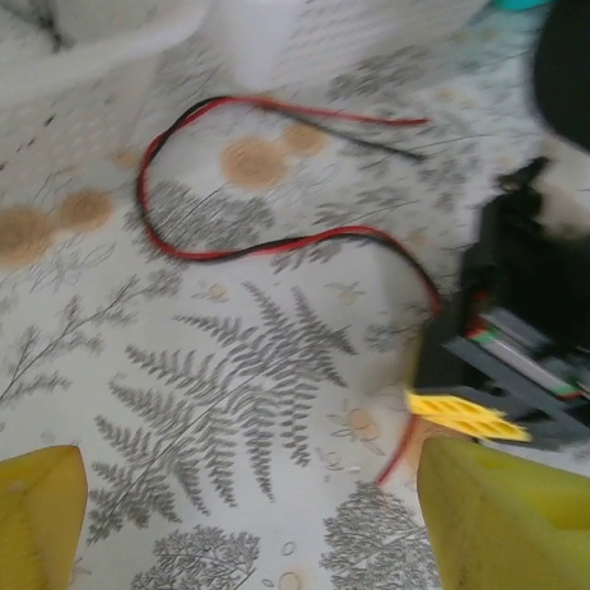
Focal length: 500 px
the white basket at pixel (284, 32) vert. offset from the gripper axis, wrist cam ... Up by 7.8 cm.
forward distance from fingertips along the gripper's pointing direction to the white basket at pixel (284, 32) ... 22.6 cm.
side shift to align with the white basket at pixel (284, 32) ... Right by 2.0 cm.
